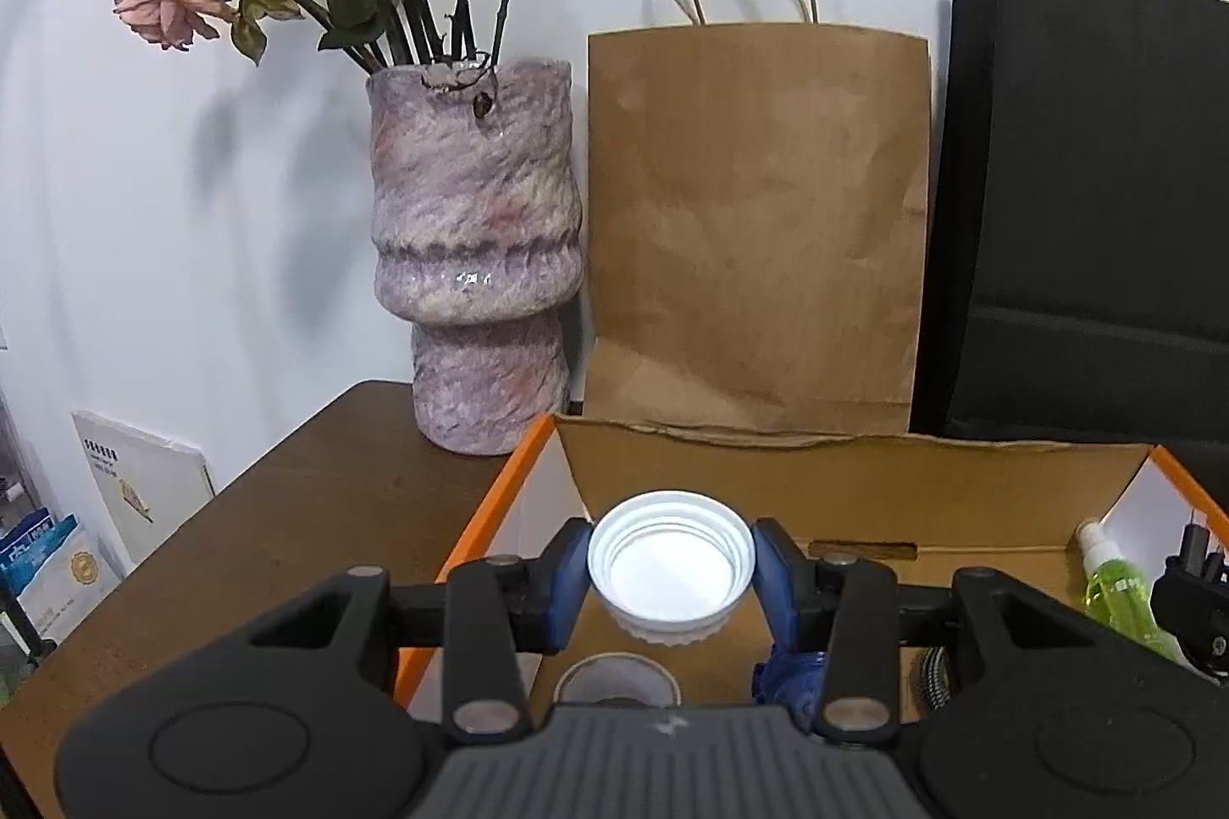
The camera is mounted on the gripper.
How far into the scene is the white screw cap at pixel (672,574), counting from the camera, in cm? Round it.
13 centimeters

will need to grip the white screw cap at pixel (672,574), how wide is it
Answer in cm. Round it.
3 centimeters

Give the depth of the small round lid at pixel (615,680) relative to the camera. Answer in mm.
211 millimeters

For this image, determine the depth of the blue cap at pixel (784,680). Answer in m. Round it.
0.21 meters

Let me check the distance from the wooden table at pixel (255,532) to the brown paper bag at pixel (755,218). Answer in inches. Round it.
13 inches

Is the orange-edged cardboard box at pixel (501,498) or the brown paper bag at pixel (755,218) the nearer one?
the orange-edged cardboard box

